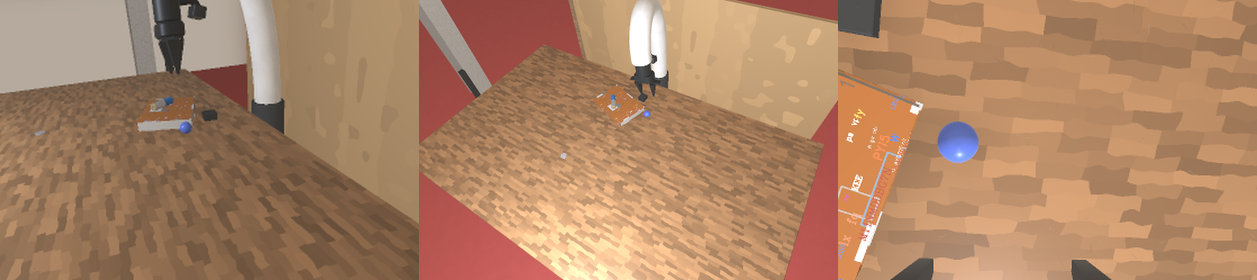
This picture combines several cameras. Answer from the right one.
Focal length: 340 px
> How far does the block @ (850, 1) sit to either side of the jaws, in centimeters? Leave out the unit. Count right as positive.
-8.9
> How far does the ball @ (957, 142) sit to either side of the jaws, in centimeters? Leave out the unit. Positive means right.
-3.0
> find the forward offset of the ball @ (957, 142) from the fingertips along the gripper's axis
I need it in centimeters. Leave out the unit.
11.3
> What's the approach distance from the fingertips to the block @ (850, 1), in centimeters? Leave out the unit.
11.0
